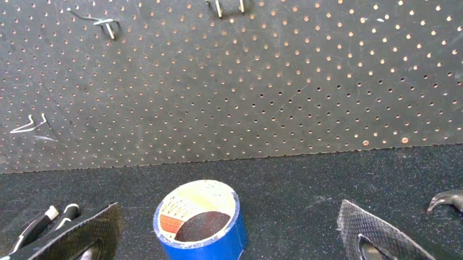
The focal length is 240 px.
Looking at this frame, should the TCP go left to align with the pegboard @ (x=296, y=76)?
No

How far in front of the end effector tip, along its axis, is the pegboard, in centimetres? Answer in a sentence.
The fingertips would draw even with the pegboard after a forward move of 23.9 cm.

How far forward is the blue tape roll, measured from the fingertips along where the gripper points, in centimetres? Answer in a sentence.
Counting only the direction the gripper points, the blue tape roll is ahead of the jaw tips by 6.6 cm.

Homework: in the wrist camera image, how far above or below the gripper axis is the blue tape roll, in centimetres? Answer in a sentence.
To line the gripper up with the blue tape roll in its own frame, it must move 11.9 cm down.

